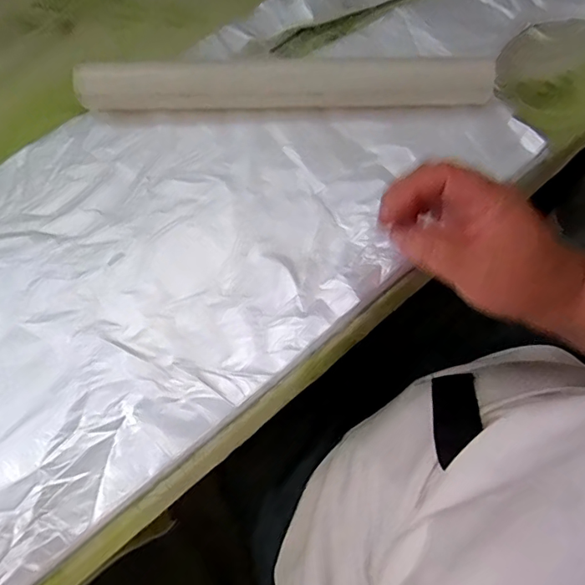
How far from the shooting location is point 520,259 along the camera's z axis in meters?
0.289

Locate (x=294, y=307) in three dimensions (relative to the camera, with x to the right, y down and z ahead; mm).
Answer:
(2, 12, 384)

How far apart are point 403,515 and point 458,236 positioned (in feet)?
0.581

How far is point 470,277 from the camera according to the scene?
30.2 centimetres

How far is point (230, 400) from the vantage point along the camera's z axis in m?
0.361

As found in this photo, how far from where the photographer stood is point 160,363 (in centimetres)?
36.9

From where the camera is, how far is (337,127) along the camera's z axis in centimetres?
43.8

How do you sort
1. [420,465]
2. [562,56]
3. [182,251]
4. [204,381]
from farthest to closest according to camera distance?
[562,56] → [182,251] → [204,381] → [420,465]

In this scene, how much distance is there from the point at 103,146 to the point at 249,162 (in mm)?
134

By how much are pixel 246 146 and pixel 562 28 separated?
342 mm

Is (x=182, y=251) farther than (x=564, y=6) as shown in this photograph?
No

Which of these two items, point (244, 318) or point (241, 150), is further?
point (241, 150)

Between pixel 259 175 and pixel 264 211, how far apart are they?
1.36 inches

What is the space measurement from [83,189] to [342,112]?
24.0 cm

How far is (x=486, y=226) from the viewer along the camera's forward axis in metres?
0.291

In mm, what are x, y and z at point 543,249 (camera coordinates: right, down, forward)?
(150, -26, 291)

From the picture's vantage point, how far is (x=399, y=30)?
0.474 m

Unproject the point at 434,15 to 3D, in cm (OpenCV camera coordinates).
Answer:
(14.0, -27.2, 47.6)

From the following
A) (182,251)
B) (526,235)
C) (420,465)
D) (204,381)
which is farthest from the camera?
(182,251)

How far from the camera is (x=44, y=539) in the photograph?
326 mm

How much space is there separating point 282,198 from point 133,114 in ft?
0.527

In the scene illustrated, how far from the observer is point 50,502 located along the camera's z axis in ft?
1.100

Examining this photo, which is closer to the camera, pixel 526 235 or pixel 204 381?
pixel 526 235
